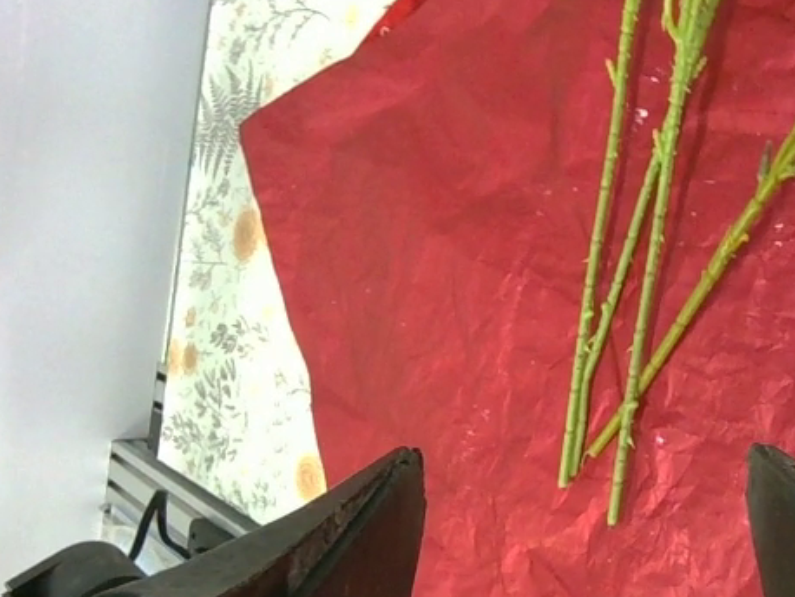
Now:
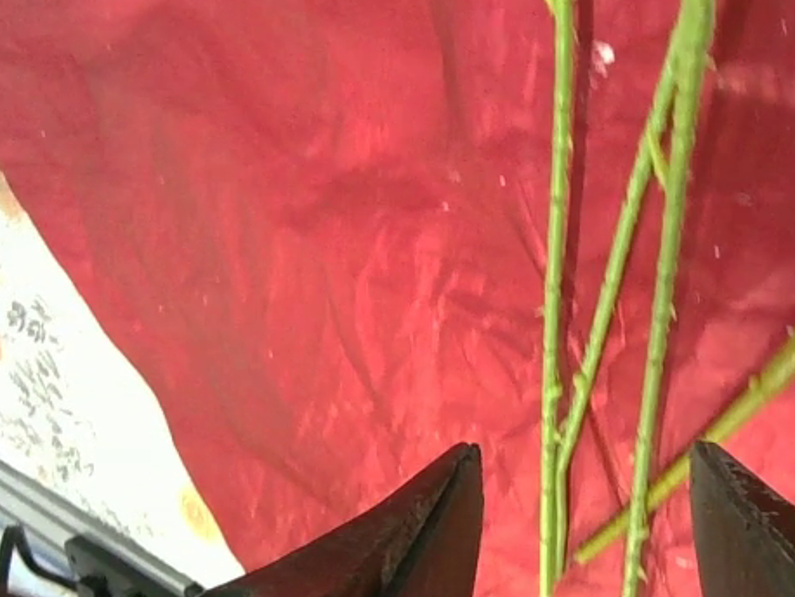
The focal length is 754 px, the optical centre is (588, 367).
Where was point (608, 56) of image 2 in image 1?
[644, 114]
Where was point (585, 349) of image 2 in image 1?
[611, 286]
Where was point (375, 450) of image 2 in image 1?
[460, 392]
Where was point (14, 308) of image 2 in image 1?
[219, 328]
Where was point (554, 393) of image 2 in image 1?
[588, 315]
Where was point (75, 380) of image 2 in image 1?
[244, 381]
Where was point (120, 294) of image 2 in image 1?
[308, 293]
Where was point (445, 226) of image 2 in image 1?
[536, 224]
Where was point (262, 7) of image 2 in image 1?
[452, 105]
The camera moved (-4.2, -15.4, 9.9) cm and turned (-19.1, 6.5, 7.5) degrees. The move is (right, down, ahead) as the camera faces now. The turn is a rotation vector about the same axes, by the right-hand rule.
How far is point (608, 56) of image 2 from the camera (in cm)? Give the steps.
Same point in image 1: (644, 114)
Lens distortion: small
Without the rotation = (644, 114) rotated by (19.1, -6.5, -7.5) degrees = (501, -215)
Shift in y = -215 - 56 = -271 px
Pixels from centre = -215 - 367 = -582 px
Depth = (focal length * move down - pixels from centre * move ahead) / shift = (754 * (-15.4) - (-582) * 9.9) / (-271) = (-11611.6 - (-5761.8)) / (-271) = -5849.8 / (-271) = 21.6 cm
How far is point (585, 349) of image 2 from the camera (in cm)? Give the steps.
Same point in image 1: (611, 286)
Lens distortion: small
Without the rotation = (611, 286) rotated by (19.1, -6.5, -7.5) degrees = (493, 15)
Shift in y = 15 - 349 = -334 px
Pixels from centre = 15 - 367 = -352 px
Depth = (focal length * move down - pixels from centre * move ahead) / shift = (754 * (-15.4) - (-352) * 9.9) / (-334) = (-11611.6 - (-3484.8)) / (-334) = -8126.8 / (-334) = 24.3 cm
